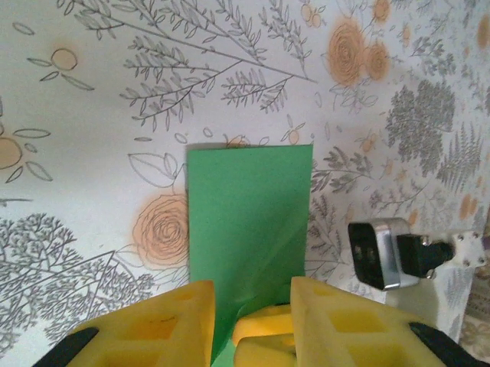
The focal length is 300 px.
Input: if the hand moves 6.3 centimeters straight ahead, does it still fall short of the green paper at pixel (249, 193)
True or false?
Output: true
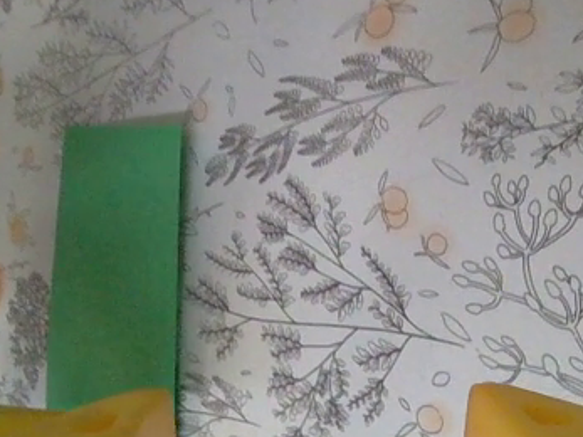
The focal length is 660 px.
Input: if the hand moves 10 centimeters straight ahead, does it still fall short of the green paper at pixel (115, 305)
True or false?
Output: true
